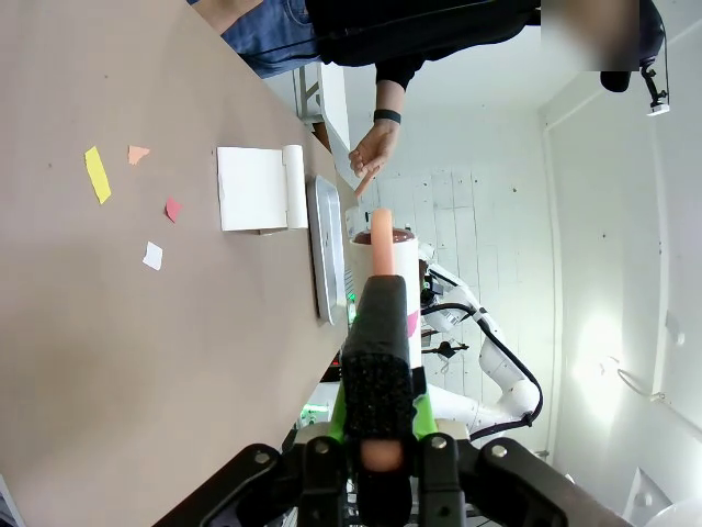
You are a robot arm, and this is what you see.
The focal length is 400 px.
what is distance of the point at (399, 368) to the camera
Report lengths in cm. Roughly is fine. 11 cm, roughly.
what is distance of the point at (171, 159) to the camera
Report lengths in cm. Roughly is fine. 35 cm, roughly.
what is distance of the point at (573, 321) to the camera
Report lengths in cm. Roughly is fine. 326 cm, roughly.
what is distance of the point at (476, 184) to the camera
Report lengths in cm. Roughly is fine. 379 cm, roughly.
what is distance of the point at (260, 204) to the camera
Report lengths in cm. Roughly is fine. 47 cm, roughly.
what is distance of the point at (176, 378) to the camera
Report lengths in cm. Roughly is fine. 33 cm, roughly.
